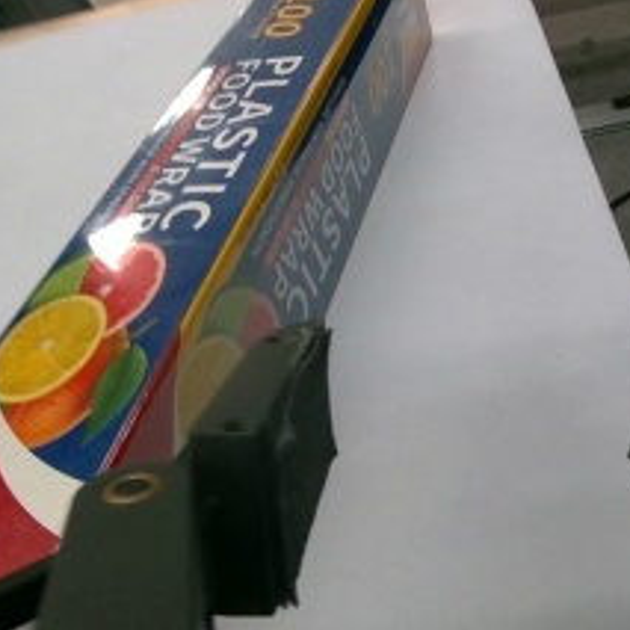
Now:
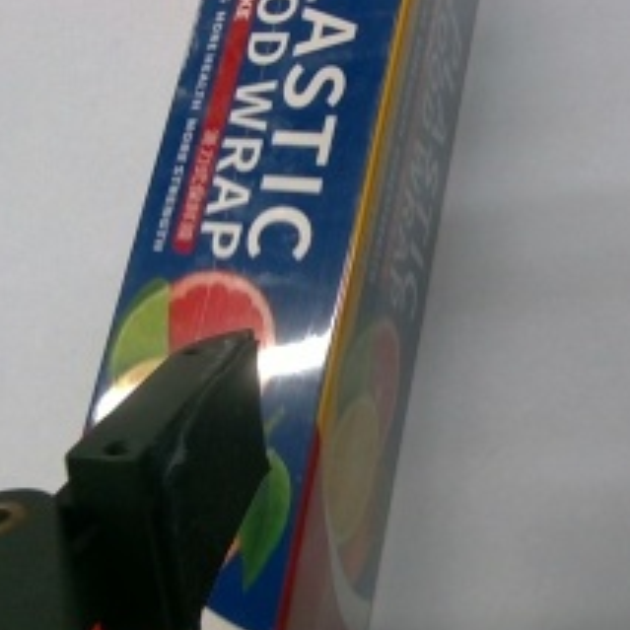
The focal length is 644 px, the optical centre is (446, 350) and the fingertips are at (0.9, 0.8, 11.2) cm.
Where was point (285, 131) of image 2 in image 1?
[208, 161]
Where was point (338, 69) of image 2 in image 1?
[254, 128]
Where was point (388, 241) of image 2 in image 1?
[275, 240]
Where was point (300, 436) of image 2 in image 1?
[163, 334]
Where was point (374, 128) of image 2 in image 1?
[271, 157]
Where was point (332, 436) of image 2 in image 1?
[192, 344]
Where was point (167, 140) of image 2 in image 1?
[124, 173]
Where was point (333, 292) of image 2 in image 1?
[217, 247]
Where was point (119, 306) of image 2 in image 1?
[52, 266]
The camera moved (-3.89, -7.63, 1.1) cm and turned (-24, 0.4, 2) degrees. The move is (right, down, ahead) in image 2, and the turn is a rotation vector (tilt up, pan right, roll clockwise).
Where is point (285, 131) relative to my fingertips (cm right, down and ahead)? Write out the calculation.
Match in image 1: (208, 161)
Lens distortion: small
Corrected for the turn = (208, 161) rotated by (24, -0.4, -2) degrees = (127, -186)
Parallax in y = -186 - 131 = -317 px
Pixels from centre = -186 - 350 = -536 px
Depth = (focal length * move down - pixels from centre * move ahead) / parallax = (644 * (-7.63) - (-536) * 1.1) / (-317) = (-4913.72 - (-589.6)) / (-317) = -4324.12 / (-317) = 13.6 cm
Right of the camera = (x - centre x) * depth / focal length = (285 - 446) * 13.6 / 644 = -3.4 cm
Down from the camera = (y - centre y) * depth / focal length = (131 - 350) * 13.6 / 644 = -4.6 cm
Offset = (right, down, depth) - fingertips = (-3.4, -4.6, 13.6) - (0.9, 0.8, 11.2) = (-4.3, -5.4, 2.4) cm
Between the fingers? no
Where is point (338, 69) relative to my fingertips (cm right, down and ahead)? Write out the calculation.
Match in image 1: (254, 128)
Lens distortion: small
Corrected for the turn = (254, 128) rotated by (24, -0.4, -2) degrees = (177, -242)
Parallax in y = -242 - 69 = -311 px
Pixels from centre = -242 - 350 = -592 px
Depth = (focal length * move down - pixels from centre * move ahead) / parallax = (644 * (-7.63) - (-592) * 1.1) / (-311) = (-4913.72 - (-651.2)) / (-311) = -4262.52 / (-311) = 13.7 cm
Right of the camera = (x - centre x) * depth / focal length = (338 - 446) * 13.7 / 644 = -2.3 cm
Down from the camera = (y - centre y) * depth / focal length = (69 - 350) * 13.7 / 644 = -6.0 cm
Offset = (right, down, depth) - fingertips = (-2.3, -6.0, 13.7) - (0.9, 0.8, 11.2) = (-3.2, -6.8, 2.5) cm
Between the fingers? no
